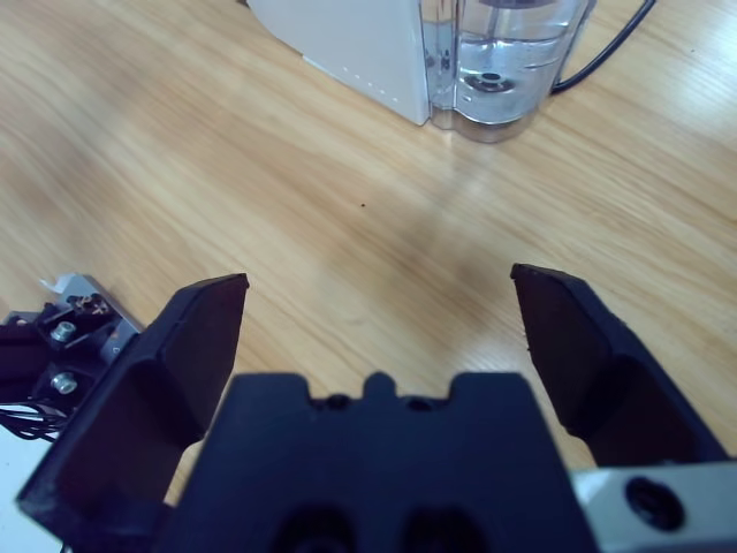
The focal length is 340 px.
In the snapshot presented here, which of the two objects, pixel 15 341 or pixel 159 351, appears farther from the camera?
pixel 15 341

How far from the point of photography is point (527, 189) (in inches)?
9.66

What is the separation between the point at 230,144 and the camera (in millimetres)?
298

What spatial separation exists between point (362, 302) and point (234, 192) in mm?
148

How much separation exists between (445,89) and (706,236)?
0.20 meters

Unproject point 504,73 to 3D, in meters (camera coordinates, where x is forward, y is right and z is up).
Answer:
(0.187, 0.070, 0.121)

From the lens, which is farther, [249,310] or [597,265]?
[249,310]

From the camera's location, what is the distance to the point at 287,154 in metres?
0.29

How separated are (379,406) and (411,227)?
219 millimetres

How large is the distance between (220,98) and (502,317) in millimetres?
305

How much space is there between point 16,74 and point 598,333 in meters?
0.61

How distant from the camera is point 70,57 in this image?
34.9 cm

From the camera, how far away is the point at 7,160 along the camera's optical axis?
0.35m

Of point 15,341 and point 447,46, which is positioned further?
point 15,341

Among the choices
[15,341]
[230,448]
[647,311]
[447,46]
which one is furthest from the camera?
[15,341]

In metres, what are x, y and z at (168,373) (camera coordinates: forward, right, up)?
(0.074, -0.046, -0.018)

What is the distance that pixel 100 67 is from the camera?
337 mm

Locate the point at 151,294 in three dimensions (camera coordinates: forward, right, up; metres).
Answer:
(0.299, -0.199, -0.001)

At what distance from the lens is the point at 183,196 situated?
0.30 meters

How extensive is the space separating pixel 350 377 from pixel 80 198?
0.32 metres

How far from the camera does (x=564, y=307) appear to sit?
0.293ft

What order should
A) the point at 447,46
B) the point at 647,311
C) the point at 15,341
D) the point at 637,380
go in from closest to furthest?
the point at 637,380, the point at 447,46, the point at 647,311, the point at 15,341

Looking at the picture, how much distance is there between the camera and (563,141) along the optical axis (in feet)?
0.80
